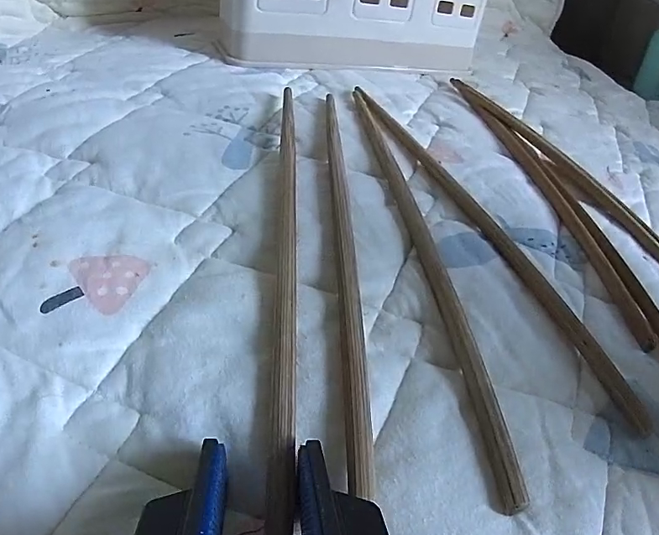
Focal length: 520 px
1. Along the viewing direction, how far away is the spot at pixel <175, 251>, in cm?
approx. 17.1 cm
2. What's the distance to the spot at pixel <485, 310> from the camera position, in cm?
approx. 17.8 cm
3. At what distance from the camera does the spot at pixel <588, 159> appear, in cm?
approx. 30.5 cm
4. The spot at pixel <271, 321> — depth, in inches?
approx. 6.2 in
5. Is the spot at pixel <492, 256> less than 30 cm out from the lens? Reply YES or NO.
YES
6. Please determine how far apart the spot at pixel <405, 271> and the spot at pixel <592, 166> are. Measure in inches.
approx. 7.6 in
